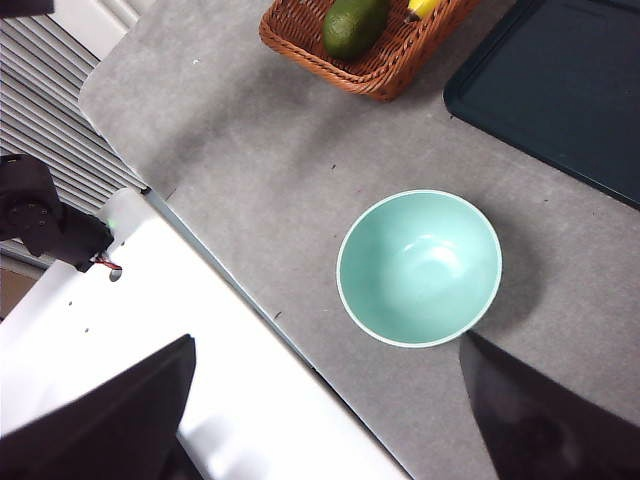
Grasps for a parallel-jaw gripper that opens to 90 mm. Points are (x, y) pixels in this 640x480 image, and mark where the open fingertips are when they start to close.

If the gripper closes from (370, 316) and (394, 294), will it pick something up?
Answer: No

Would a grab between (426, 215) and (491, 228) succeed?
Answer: No

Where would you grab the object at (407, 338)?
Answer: [[350, 328], [414, 282]]

